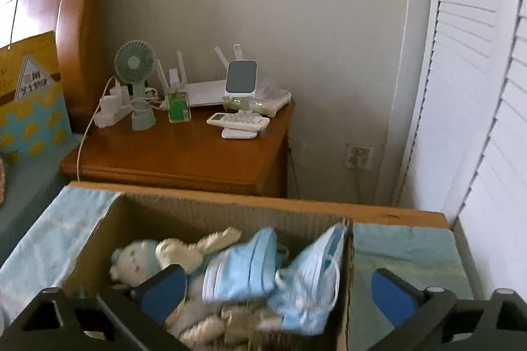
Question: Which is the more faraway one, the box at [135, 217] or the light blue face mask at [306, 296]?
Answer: The box

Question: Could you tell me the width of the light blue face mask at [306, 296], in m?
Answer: 0.040 m

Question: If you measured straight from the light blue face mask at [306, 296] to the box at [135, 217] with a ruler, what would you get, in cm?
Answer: 19.9 cm

